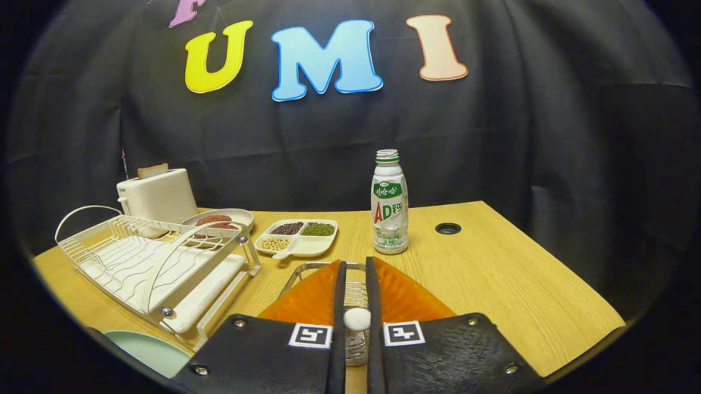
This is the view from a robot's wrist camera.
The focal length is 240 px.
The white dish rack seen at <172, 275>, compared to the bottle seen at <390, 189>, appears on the left side in the image.
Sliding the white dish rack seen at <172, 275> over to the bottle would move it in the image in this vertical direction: up.
